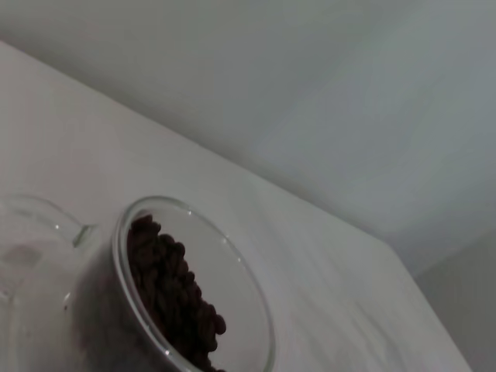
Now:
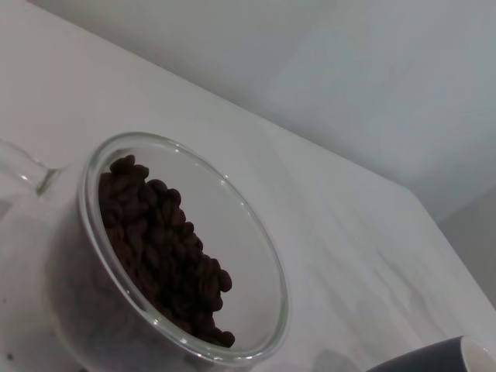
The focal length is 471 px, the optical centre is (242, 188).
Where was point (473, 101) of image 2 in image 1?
[448, 164]
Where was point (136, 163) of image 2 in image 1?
[152, 220]
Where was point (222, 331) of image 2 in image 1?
[217, 369]
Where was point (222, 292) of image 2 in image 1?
[217, 334]
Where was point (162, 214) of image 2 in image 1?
[170, 264]
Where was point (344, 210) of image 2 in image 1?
[326, 262]
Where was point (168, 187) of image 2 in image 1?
[175, 241]
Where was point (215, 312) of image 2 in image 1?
[210, 352]
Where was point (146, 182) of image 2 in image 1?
[158, 236]
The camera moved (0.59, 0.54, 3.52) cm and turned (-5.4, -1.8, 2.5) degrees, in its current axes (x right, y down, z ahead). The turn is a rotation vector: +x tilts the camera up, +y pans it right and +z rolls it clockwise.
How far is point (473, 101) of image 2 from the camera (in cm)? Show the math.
Same point in image 1: (448, 164)
Lens distortion: small
With the camera's turn undone = (448, 164) rotated by (5.4, 1.8, -2.5) degrees = (466, 109)
Shift in y = 109 - 101 = 8 px, too small to triangulate
Depth ≈ 71.0 cm
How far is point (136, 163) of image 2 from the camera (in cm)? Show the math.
Same point in image 1: (152, 220)
Lens distortion: small
With the camera's turn undone = (152, 220) rotated by (5.4, 1.8, -2.5) degrees = (168, 179)
Shift in x = 168 - 136 = 32 px
Pixels from centre = 168 - 242 = -74 px
Depth = (focal length × move right - pixels from centre × move ahead) / shift = (471 × 0.59 - (-74) × 3.52) / 32 = (277.89 - (-260.48)) / 32 = 538.37 / 32 = 16.8 cm
